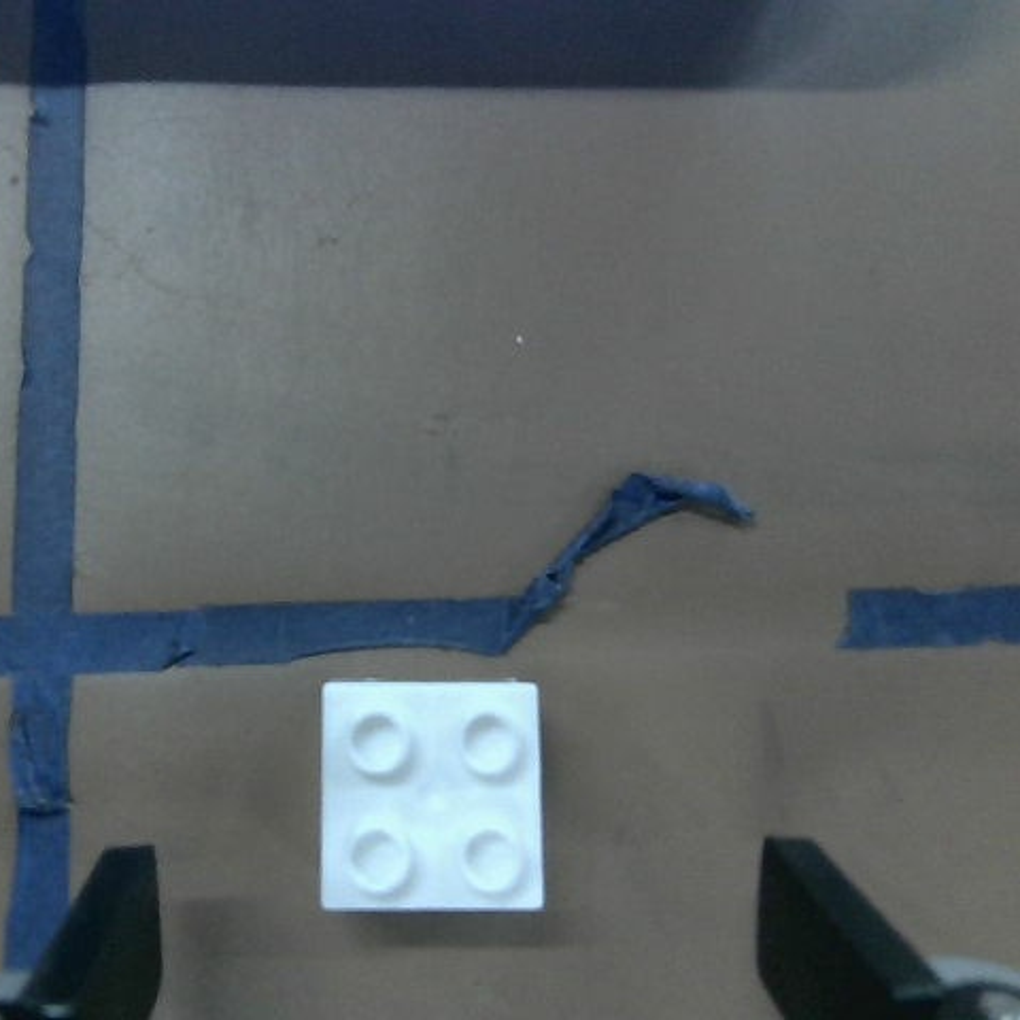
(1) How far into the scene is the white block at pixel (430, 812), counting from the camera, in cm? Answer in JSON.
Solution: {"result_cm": 14.1}
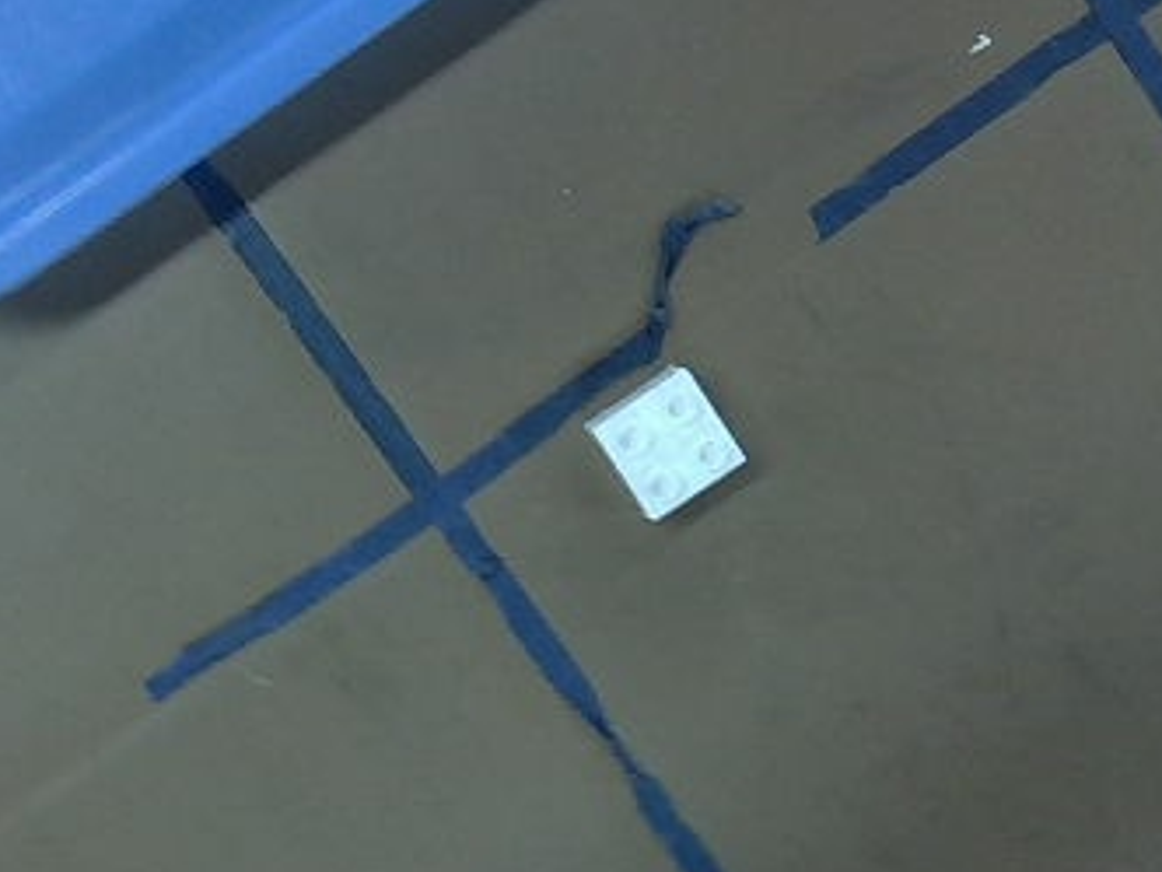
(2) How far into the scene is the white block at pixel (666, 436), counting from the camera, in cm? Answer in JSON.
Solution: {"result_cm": 45.4}
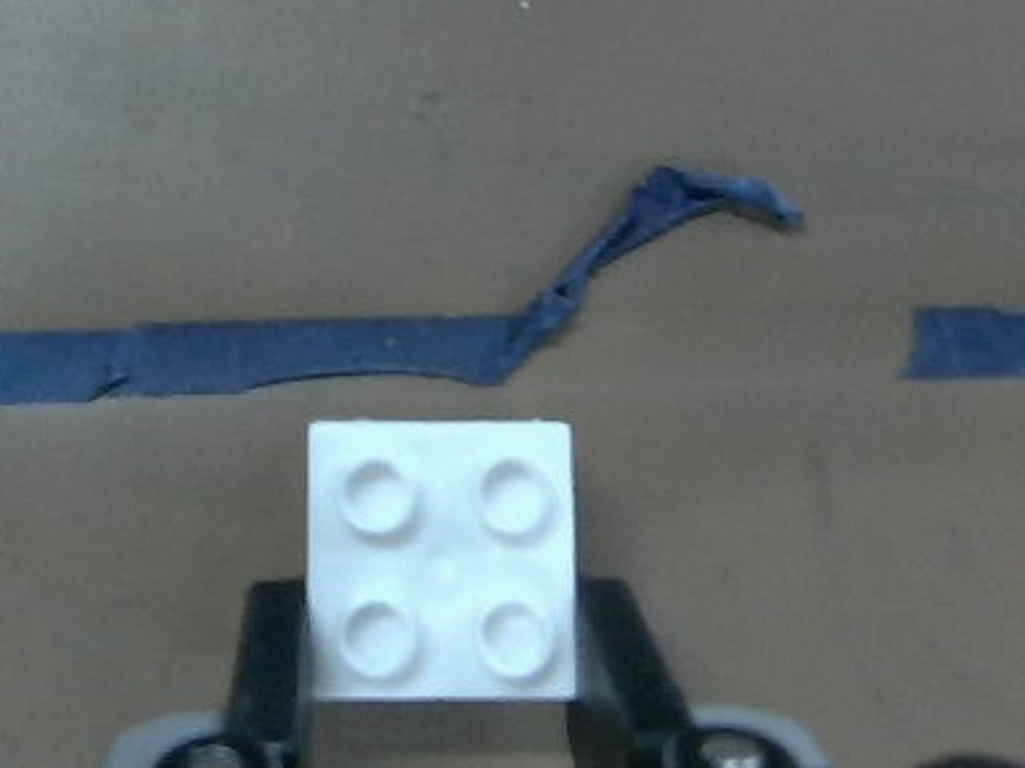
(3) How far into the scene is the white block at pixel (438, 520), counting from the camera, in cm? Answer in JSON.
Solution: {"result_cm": 14.5}
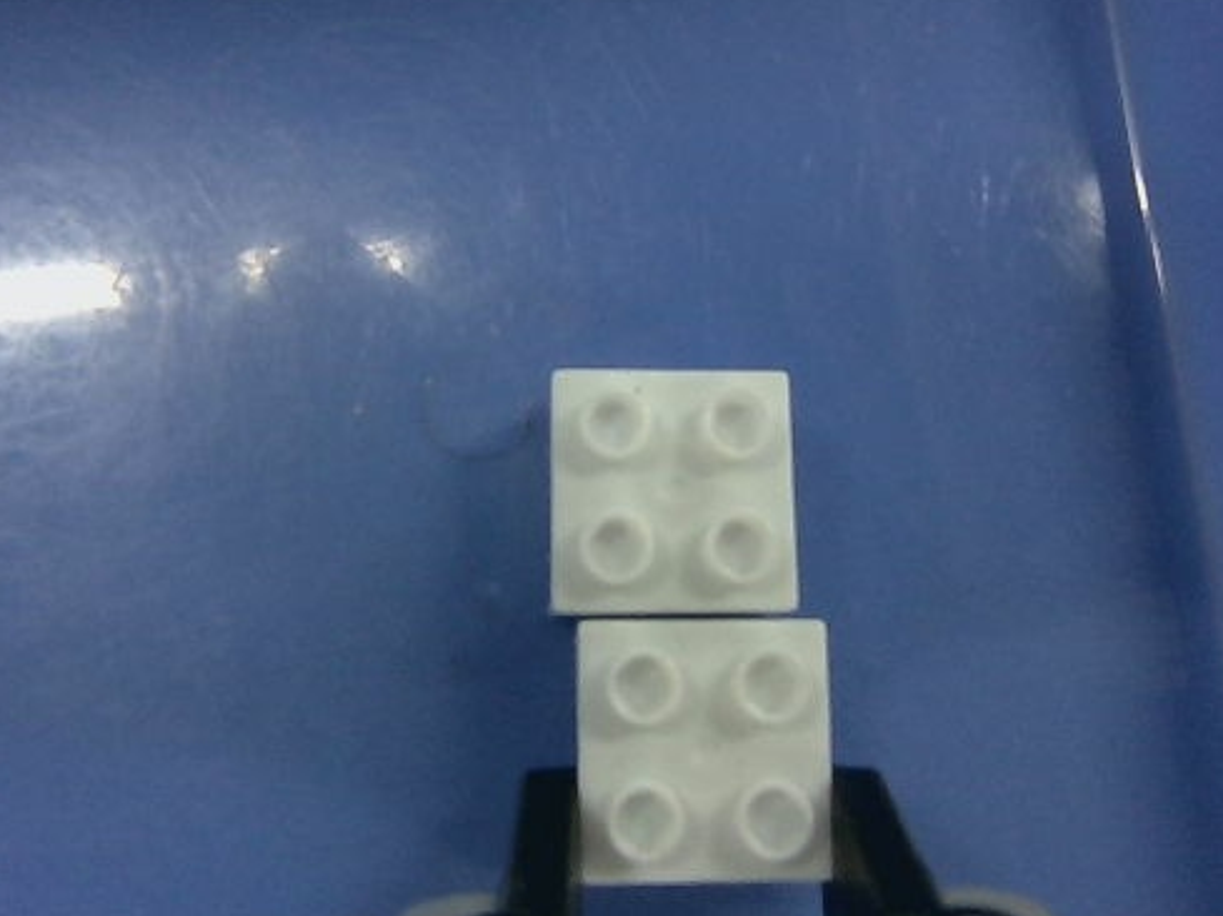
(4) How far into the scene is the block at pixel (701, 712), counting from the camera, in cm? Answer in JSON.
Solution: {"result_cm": 14.6}
